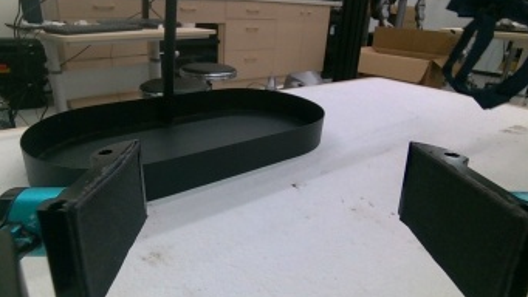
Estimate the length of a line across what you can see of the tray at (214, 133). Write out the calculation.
Physical size ≈ 26.4 cm
Edge pixels: (24, 165), (321, 126)
Size in pixels = √((321 - 24)² + (165 - 126)²) = 300 px
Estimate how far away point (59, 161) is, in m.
0.30
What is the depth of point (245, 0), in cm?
237.6
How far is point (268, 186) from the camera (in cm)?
28.5
